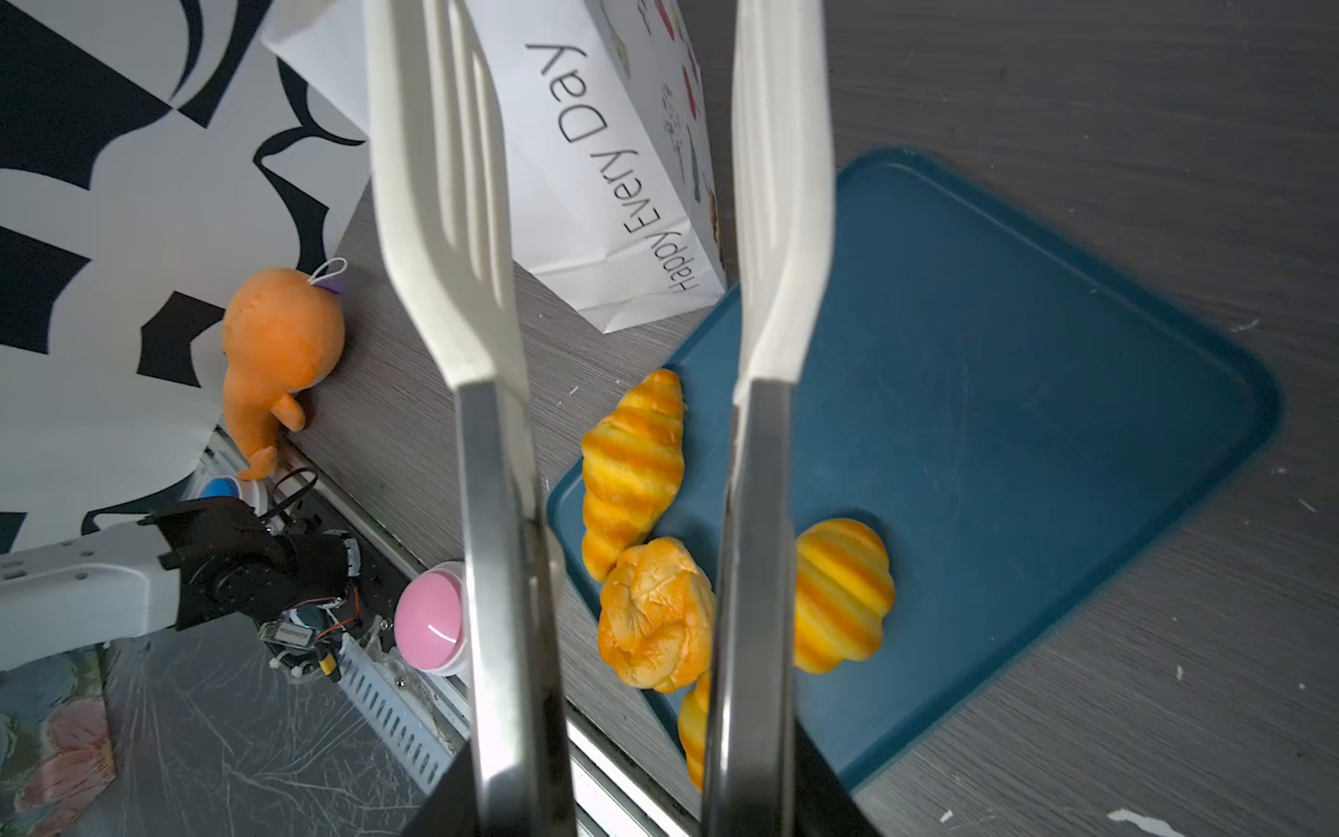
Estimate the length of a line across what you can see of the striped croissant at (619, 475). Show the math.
Real size ~ 7.0 cm
Edge pixels: (583, 475), (683, 476)
Apparent size = sqrt((683 - 583)**2 + (476 - 475)**2) = 100 px
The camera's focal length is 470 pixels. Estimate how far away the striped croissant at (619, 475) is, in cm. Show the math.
Depth = focal length * real size / apparent size = 470 * 7.0 / 100 = 32.9 cm
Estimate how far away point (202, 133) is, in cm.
49.8
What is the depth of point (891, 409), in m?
0.302
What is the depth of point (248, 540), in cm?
36.0
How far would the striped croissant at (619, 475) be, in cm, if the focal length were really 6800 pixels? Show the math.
Depth = focal length * real size / apparent size = 6800 * 7.0 / 100 = 476.0 cm
